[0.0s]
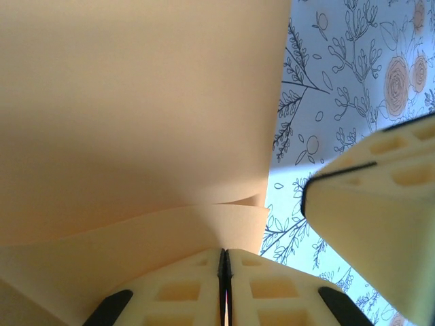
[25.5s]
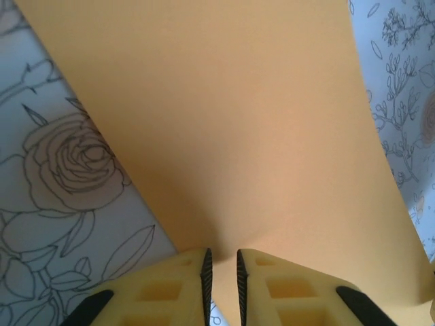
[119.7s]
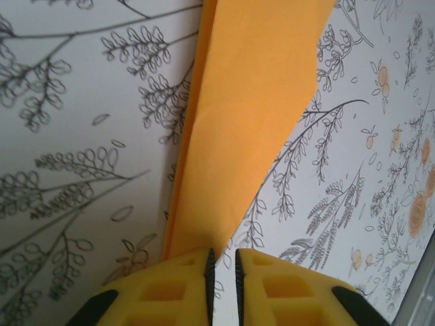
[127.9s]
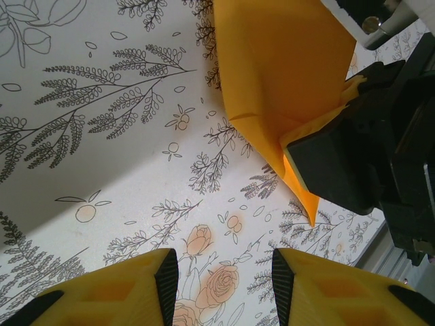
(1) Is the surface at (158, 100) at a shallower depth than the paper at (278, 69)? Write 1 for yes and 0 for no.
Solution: 1
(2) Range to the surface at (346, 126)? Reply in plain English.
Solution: That's 11.4 cm.
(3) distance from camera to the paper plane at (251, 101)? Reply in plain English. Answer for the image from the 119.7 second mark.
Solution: Roughly 9.5 cm from the viewpoint.
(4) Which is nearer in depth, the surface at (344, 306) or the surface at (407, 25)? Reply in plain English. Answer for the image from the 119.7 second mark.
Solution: That's the surface at (344, 306).
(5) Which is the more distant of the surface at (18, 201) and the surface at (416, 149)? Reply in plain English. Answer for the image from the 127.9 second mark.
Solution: The surface at (18, 201) is further away.
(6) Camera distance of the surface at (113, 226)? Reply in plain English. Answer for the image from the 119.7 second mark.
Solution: That's 7.5 cm.
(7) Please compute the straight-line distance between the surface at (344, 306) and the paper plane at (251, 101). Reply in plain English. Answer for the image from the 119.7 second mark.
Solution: Close to 6.7 cm.
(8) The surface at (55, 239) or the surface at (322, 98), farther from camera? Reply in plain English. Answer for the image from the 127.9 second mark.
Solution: The more distant is the surface at (322, 98).
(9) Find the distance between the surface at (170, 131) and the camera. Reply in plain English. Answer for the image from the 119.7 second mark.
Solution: That's 8.3 cm.
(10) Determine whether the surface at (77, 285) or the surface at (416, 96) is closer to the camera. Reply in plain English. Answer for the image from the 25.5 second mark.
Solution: Going with the surface at (77, 285).
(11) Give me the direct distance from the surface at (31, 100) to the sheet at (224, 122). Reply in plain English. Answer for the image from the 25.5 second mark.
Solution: 5.4 cm or so.
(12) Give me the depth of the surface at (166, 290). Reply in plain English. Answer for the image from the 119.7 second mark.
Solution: It's 7.1 cm away.
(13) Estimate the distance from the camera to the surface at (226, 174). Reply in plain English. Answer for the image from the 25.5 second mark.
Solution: It's about 9.4 cm away.
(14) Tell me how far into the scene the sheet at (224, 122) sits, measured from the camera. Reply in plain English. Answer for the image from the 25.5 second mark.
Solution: Roughly 9.0 cm from the viewpoint.
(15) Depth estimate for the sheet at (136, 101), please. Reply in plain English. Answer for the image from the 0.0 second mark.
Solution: About 7.1 cm.
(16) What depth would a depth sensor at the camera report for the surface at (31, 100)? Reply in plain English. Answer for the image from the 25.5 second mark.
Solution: It's roughly 6.0 cm from the lens.
